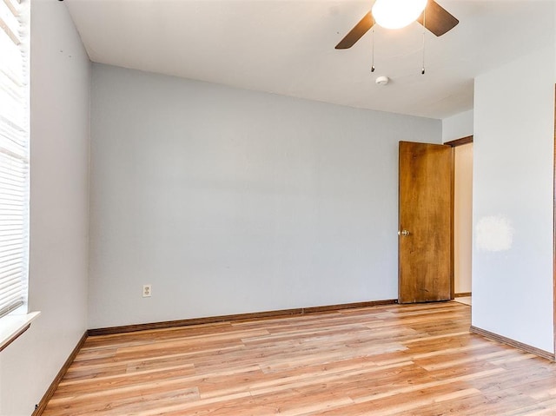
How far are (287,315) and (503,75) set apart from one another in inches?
119

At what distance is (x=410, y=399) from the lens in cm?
183

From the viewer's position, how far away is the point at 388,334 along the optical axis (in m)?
2.82

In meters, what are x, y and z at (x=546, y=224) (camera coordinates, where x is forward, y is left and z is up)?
(2.40, -2.06, -0.13)

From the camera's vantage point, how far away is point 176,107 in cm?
300

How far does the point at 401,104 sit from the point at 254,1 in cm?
236

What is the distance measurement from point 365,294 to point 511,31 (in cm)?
284

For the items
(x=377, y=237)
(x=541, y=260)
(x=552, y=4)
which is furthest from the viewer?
(x=377, y=237)

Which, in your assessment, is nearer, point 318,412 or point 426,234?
point 318,412

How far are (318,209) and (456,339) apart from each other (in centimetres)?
178

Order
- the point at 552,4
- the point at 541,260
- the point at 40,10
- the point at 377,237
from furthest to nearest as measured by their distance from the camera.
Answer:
the point at 377,237 → the point at 541,260 → the point at 552,4 → the point at 40,10

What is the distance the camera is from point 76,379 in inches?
79.3

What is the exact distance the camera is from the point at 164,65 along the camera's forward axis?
9.09ft

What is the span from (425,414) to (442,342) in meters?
1.15

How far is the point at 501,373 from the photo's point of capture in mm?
2135

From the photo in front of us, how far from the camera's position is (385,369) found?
7.15 ft

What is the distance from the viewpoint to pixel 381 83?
3064mm

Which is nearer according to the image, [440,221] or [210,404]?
[210,404]

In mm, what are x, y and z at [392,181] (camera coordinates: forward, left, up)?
(3924, -1431, 327)

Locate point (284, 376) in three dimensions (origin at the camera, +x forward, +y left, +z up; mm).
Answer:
(2086, -43, -1123)

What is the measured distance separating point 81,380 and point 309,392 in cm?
146

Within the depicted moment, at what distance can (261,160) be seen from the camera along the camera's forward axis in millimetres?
3324
